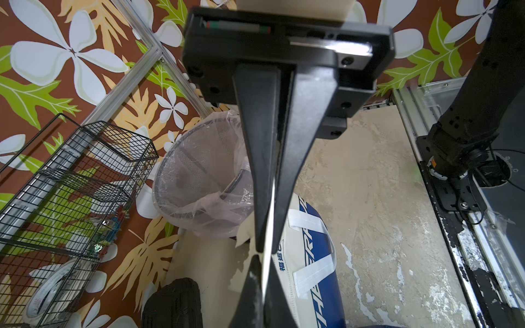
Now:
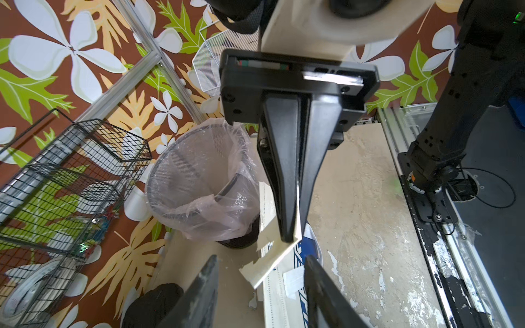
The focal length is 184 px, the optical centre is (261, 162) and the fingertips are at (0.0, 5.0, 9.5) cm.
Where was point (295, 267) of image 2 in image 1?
[306, 265]
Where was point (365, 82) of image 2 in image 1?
[375, 51]
